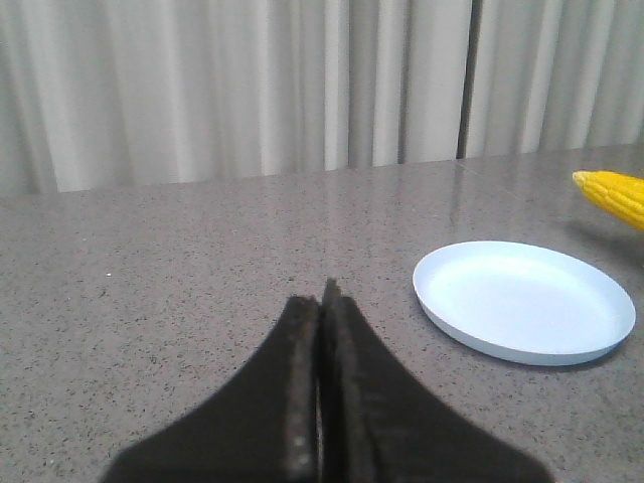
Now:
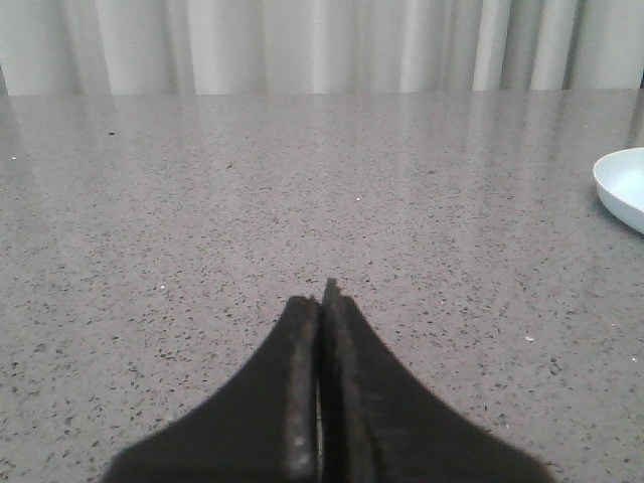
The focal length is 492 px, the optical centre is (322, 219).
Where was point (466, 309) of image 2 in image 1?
hidden
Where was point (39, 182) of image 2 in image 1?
out of view
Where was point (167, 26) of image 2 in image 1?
[21, 129]
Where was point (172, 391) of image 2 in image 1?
out of view
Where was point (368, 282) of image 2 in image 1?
hidden
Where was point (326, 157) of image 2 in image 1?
[197, 271]
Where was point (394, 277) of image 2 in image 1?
hidden
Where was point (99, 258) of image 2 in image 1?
out of view
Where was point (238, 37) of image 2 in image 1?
[99, 137]
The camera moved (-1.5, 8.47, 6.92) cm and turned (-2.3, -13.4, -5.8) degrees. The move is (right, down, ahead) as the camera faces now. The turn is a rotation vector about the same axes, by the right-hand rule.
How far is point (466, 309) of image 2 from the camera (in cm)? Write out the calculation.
Match in image 1: hidden, so can't triangulate
Depth by eye: about 25.1 cm
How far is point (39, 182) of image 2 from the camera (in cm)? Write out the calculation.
Match in image 1: out of view, so can't triangulate
Depth by eye: about 42.1 cm
